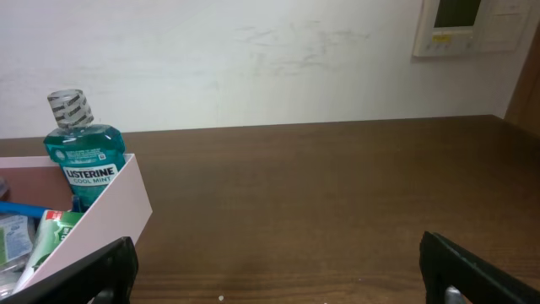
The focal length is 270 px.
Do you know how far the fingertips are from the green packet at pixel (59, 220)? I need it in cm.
28
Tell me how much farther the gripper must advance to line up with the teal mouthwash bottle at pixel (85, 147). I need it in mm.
187
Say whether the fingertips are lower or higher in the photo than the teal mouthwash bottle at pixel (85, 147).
lower
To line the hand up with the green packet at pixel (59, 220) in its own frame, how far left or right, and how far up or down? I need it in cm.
left: 21, down: 11
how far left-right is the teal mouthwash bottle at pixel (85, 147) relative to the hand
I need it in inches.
left: 8
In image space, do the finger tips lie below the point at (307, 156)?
yes
